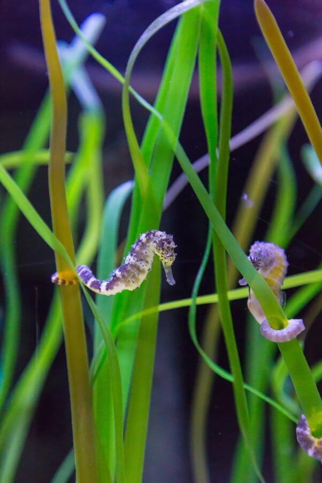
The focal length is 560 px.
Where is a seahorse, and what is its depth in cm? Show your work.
Position in the image: (129, 266)
Edge pixels: (53, 282), (175, 246)
Apparent size = √((175 − 53)² + (282 − 246)²) = 127 px
Actual size ≈ 6.5 cm
Depth = focal length × actual size / apparent size = 560 × 6.5 / 127 = 28.7 cm
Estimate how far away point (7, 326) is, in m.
0.349
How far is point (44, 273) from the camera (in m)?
0.346
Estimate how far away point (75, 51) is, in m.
0.331
